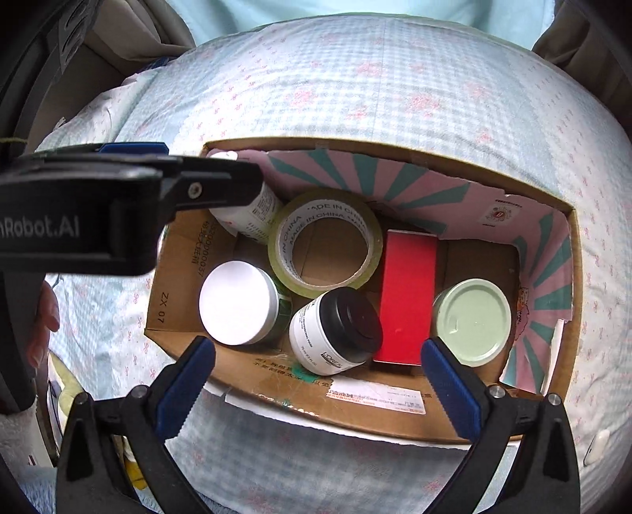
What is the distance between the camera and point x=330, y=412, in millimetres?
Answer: 118mm.
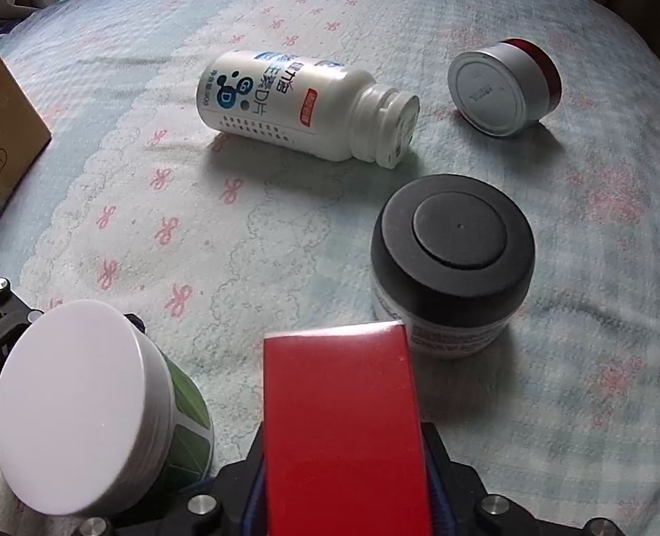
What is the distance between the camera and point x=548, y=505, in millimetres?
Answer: 97mm.
